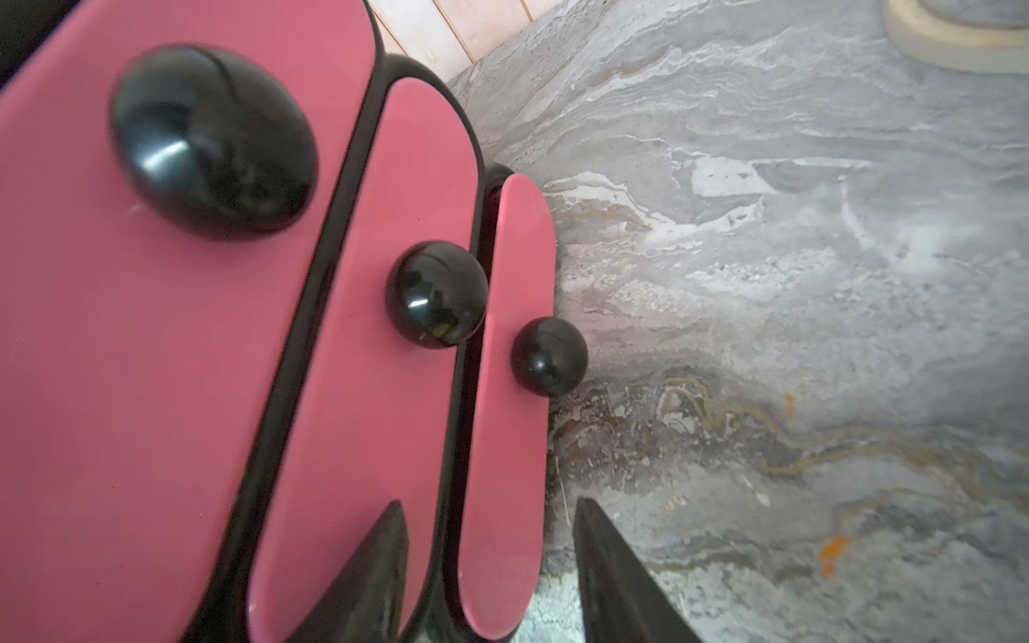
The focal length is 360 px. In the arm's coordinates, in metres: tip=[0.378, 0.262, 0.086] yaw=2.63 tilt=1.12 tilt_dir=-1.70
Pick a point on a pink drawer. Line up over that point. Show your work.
Pink drawer: pixel (366, 447)
Where the gripper would land: (606, 528)
Offset right in the picture ≈ -0.020 m
Offset up in the picture ≈ 0.015 m
Picture right, in the arm's axes = (cos(yaw), sin(yaw)) = (cos(2.63), sin(2.63)) = (-0.872, 0.490)
Picture up, in the arm's axes = (-sin(yaw), cos(yaw)) = (-0.490, -0.872)
Move = offset right * picture right + offset up * picture up = -0.020 * (-0.872, 0.490) + 0.015 * (-0.490, -0.872) = (0.010, -0.023) m
New position = tip + move = (0.378, 0.262) + (0.010, -0.023) = (0.388, 0.239) m
Length of the move = sqrt(0.010^2 + (-0.023)^2) = 0.025 m
Already lined up (within 0.02 m)? 0.025 >= 0.02, so no
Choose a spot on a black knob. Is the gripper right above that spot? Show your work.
Black knob: pixel (209, 126)
Where the gripper would land: (606, 528)
Offset right in the picture ≈ 0.002 m
Offset up in the picture ≈ 0.055 m
Picture right, in the arm's axes = (cos(yaw), sin(yaw)) = (cos(2.63), sin(2.63)) = (-0.872, 0.490)
Picture up, in the arm's axes = (-sin(yaw), cos(yaw)) = (-0.490, -0.872)
Move = offset right * picture right + offset up * picture up = 0.002 * (-0.872, 0.490) + 0.055 * (-0.490, -0.872) = (-0.029, -0.047) m
New position = tip + move = (0.378, 0.262) + (-0.029, -0.047) = (0.349, 0.215) m
Length of the move = sqrt((-0.029)^2 + (-0.047)^2) = 0.055 m
Lined up (within 0.02 m)? 0.055 >= 0.02, so no
